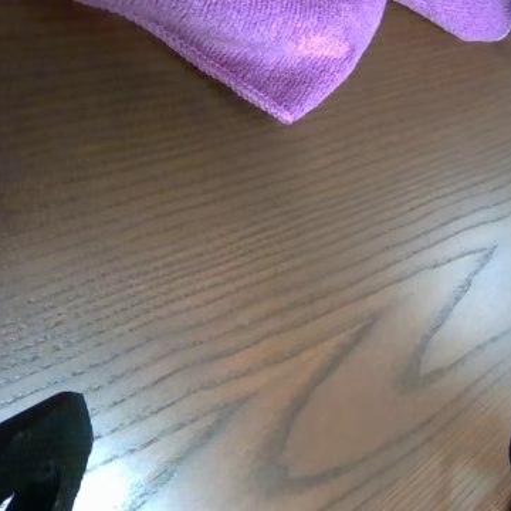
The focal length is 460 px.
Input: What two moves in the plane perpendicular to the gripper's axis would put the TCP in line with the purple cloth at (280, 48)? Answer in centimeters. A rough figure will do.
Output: left 1, up 7
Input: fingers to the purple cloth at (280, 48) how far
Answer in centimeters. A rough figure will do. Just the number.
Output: 13
